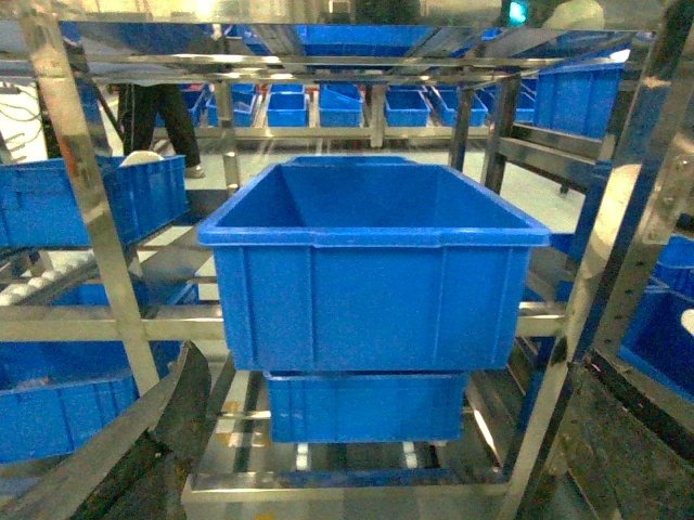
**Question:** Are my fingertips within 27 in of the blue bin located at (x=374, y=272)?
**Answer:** Yes

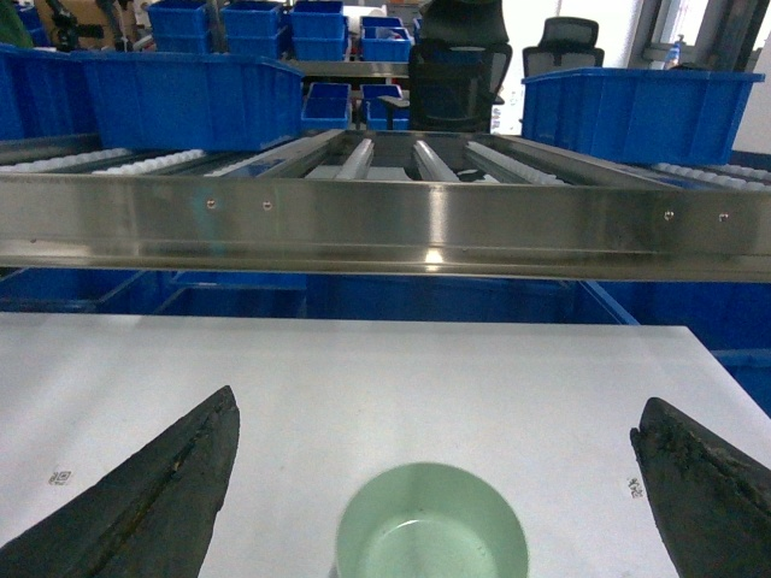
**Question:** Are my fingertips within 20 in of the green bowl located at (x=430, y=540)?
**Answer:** Yes

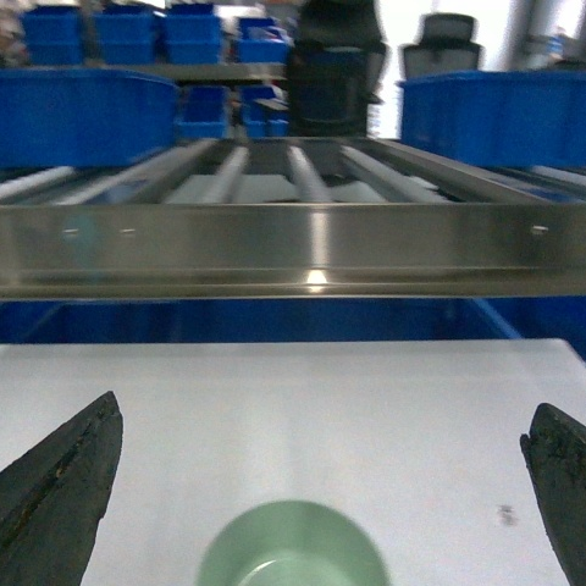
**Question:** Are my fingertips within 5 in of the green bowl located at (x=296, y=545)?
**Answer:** No

